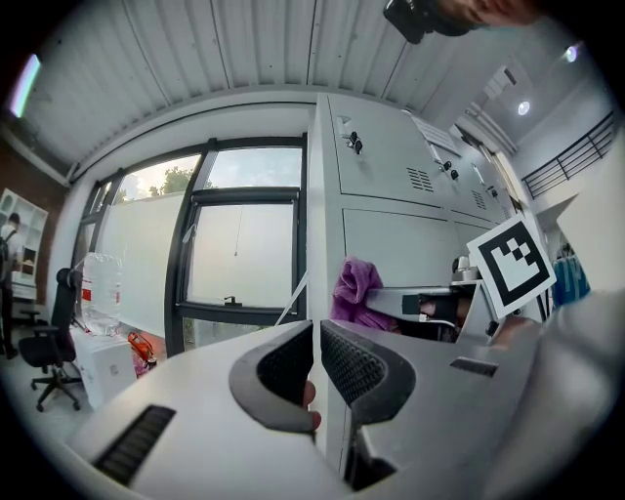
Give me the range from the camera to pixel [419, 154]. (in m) 0.314 m
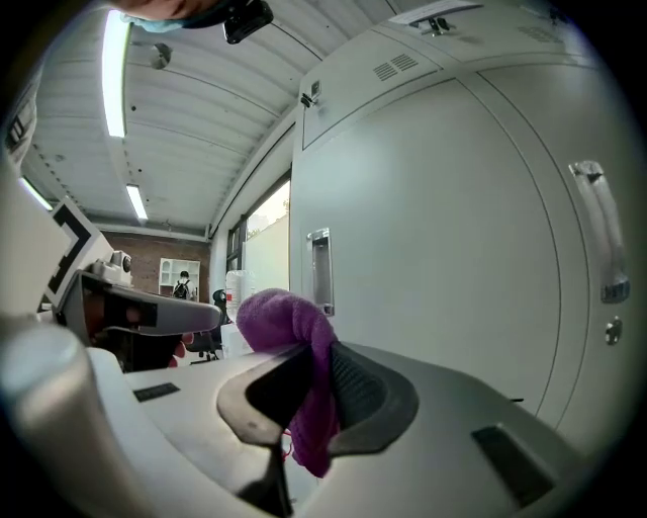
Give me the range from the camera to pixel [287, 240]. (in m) 1.608 m
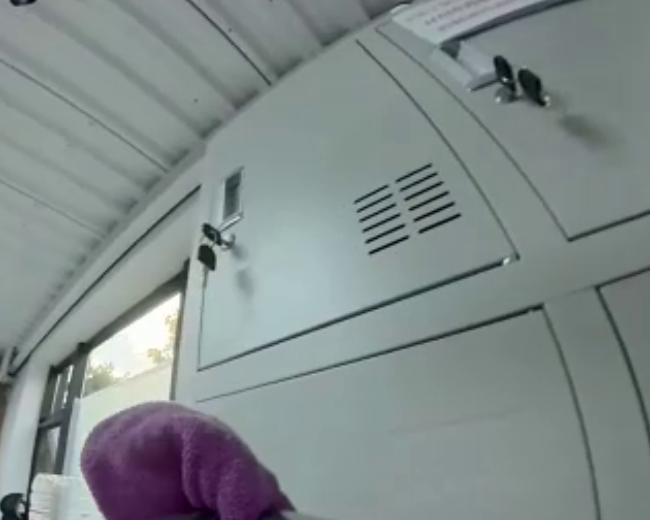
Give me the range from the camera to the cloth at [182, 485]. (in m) 0.078 m
